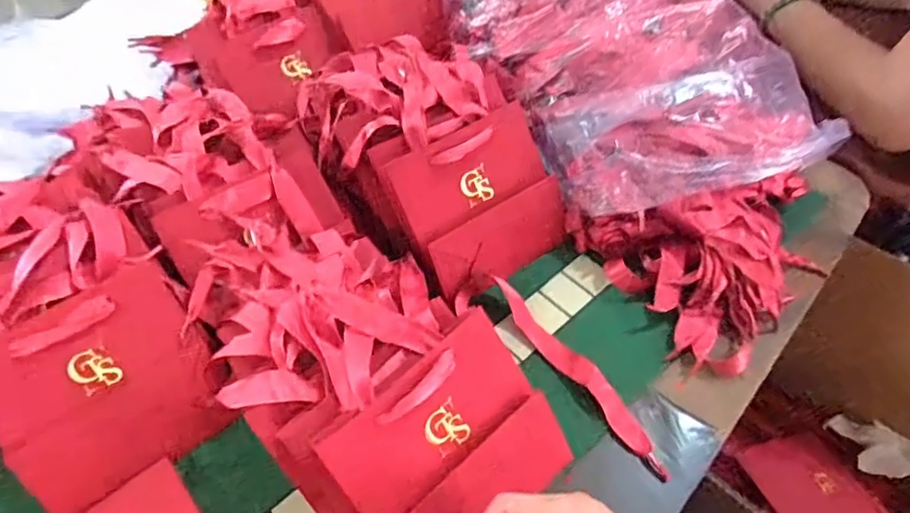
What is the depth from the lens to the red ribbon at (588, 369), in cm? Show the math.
Opposite edges: (492, 277), (656, 456)
Actual span across the line of sight ~ 19.7 cm
Span in the image = sqrt((656 - 492)**2 + (456 - 277)**2) = 243 px
Focal length ~ 580 px
Depth = focal length * actual span / span in the image = 580 * 19.7 / 243 = 47.0 cm
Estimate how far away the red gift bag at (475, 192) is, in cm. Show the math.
Opposite edges: (415, 246), (556, 179)
Actual span across the line of sight ~ 13.8 cm
Span in the image = sqrt((556 - 415)**2 + (246 - 179)**2) = 156 px
Depth = focal length * actual span / span in the image = 580 * 13.8 / 156 = 51.3 cm
